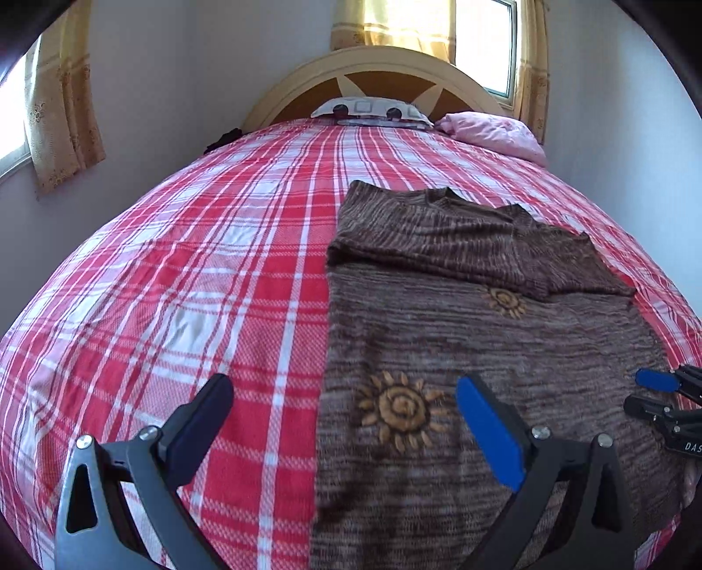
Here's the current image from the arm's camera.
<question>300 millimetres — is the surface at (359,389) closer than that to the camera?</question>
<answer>yep</answer>
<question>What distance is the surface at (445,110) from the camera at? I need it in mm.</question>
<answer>1282 millimetres</answer>
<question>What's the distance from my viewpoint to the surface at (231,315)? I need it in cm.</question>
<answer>20.3 centimetres</answer>
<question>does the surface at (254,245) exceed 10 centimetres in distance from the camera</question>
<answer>yep</answer>
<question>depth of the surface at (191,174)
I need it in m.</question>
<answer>0.551 metres</answer>
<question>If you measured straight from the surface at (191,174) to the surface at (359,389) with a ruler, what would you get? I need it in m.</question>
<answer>0.672 metres</answer>
